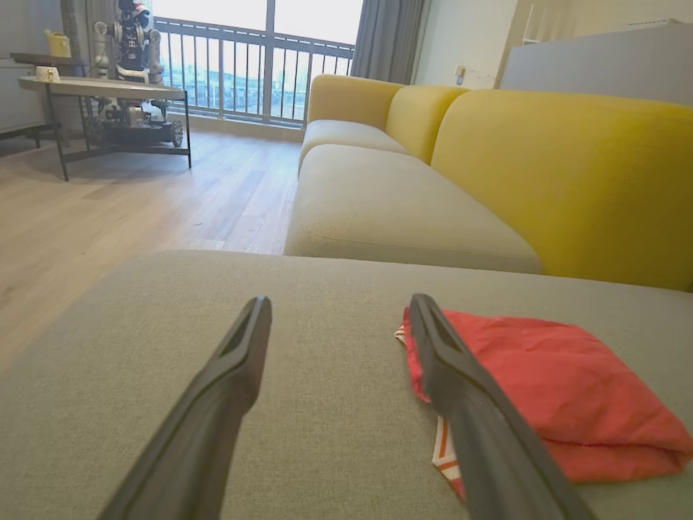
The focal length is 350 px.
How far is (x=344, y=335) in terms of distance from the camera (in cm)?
35.2

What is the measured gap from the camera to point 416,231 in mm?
746

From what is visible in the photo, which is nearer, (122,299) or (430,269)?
(122,299)

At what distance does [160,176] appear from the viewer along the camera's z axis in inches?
79.42

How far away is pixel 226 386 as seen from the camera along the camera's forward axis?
73mm

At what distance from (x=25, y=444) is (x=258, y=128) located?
3.828 meters

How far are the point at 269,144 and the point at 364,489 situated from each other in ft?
11.237

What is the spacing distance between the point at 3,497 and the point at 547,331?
1.450ft

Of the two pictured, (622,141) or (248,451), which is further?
(622,141)

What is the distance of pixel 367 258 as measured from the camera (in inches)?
27.84

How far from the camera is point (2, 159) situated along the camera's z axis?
1896mm

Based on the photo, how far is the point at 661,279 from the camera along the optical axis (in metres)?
0.747

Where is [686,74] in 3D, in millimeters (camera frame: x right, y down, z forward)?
(817, -446, 833)

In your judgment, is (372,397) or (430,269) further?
(430,269)

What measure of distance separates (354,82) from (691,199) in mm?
2437

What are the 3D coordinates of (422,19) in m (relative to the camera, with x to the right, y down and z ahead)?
(0.682, -2.152, 3.210)

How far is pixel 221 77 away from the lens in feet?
11.786

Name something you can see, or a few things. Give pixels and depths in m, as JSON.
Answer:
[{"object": "garment", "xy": [554, 391], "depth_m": 0.264}]
